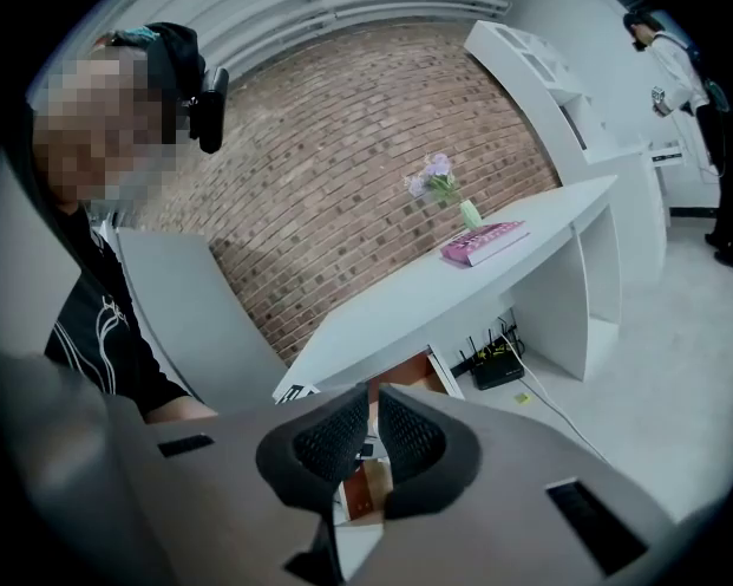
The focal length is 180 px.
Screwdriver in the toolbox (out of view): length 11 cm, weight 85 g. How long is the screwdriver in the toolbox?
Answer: 11 cm
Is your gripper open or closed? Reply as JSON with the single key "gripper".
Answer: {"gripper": "closed"}
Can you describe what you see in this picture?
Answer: A white desk with a pink book and a vase of purple flowers stands by a brick wall, with an open drawer and a black router below, a person close by on the left and another person at the far right.
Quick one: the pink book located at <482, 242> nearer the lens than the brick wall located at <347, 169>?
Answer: yes
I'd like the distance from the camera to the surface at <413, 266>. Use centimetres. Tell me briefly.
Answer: Maybe 79.4 cm.
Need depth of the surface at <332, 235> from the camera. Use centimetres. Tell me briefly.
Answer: About 90.2 cm from the camera.
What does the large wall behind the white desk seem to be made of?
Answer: Brick
